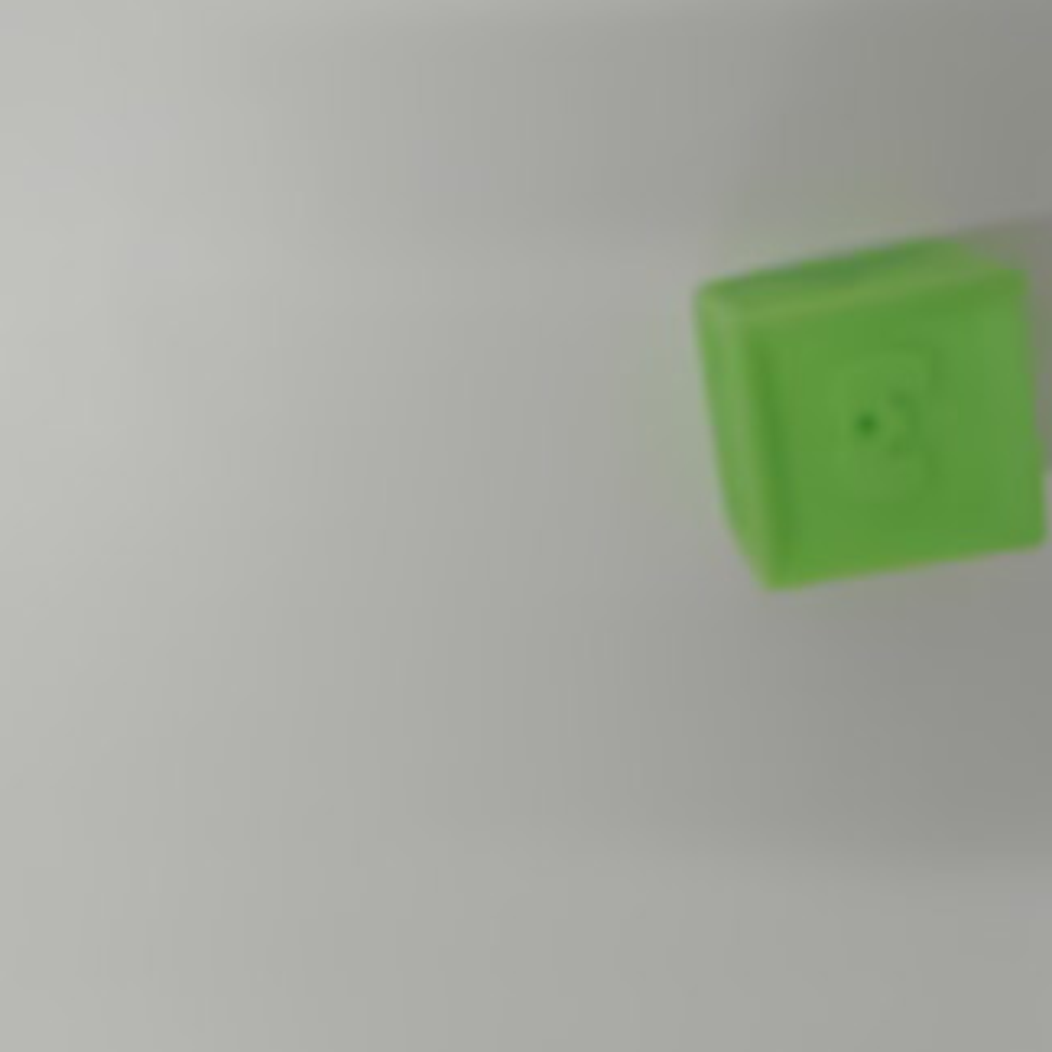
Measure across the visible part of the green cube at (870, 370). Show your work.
Real size ~ 6.5 cm
Edges: (852, 258), (903, 565)
Size in pixels = sqrt((903 - 852)**2 + (565 - 258)**2) = 311 px
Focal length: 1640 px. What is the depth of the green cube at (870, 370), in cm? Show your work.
Depth = focal length * real size / size in pixels = 1640 * 6.5 / 311 = 34.3 cm
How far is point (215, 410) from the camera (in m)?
0.37
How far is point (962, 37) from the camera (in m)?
0.34
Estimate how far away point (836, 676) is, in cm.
37.9
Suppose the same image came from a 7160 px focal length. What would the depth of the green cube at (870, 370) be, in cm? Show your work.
Depth = focal length * real size / size in pixels = 7160 * 6.5 / 311 = 149.6 cm
